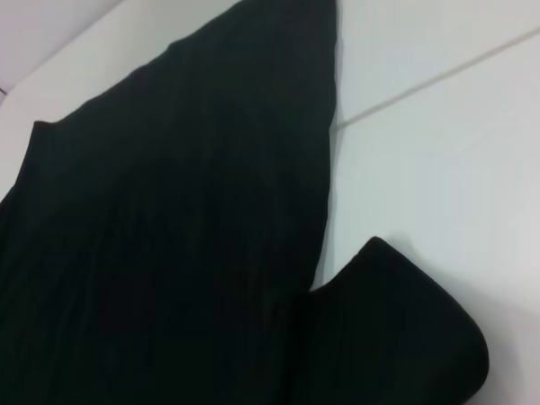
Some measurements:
1. Estimate, in the real 3D scene, the distance from the point at (133, 248) to the sleeve at pixel (397, 346). No need to be exact.
approximately 26 cm
2. Work out how far the point at (0, 53) is from the camera's viewpoint. No need to be exact.
approximately 106 cm
3. What depth would a depth sensor at the camera report for the sleeve at pixel (397, 346)? No need to be exact.
approximately 25 cm
4. The point at (424, 222) vs the point at (133, 248), which is nearer the lens?
the point at (424, 222)
